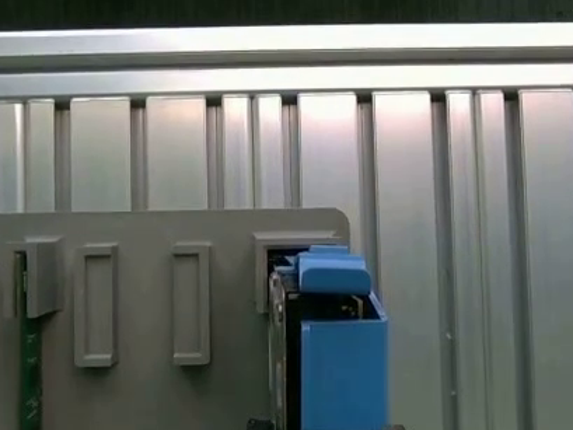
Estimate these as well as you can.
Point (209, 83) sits 0.29m from the camera.
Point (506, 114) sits 0.30m from the camera.
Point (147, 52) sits 0.29m from the camera.
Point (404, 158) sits 0.29m from the camera.
